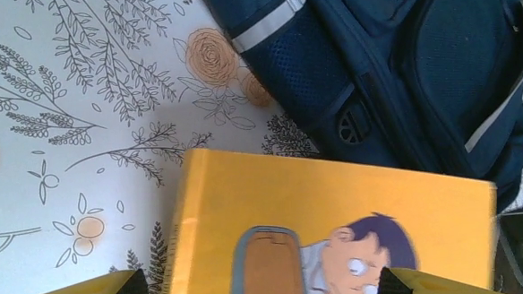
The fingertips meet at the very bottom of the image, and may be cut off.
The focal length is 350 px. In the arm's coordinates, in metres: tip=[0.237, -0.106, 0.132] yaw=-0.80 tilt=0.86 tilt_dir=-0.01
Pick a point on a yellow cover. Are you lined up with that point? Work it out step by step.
Yellow cover: at (325, 246)
Spot straight below the gripper: (120, 243)
Error right in the picture ≈ 0.062 m
Error up in the picture ≈ 0.002 m
Picture right, in the arm's axes = (cos(yaw), sin(yaw)) = (cos(-0.80), sin(-0.80)) = (0.697, -0.717)
Picture up, in the arm's axes = (-sin(yaw), cos(yaw)) = (0.717, 0.697)
Move = error right × picture right + error up × picture up = 0.062 × (0.697, -0.717) + 0.002 × (0.717, 0.697) = (0.045, -0.043) m
New position = tip + move = (0.237, -0.106) + (0.045, -0.043) = (0.282, -0.149) m
Length of the move = √(0.045² + (-0.043)²) = 0.062 m
Lined up (within 0.02 m)? 0.062 ≥ 0.02, so no
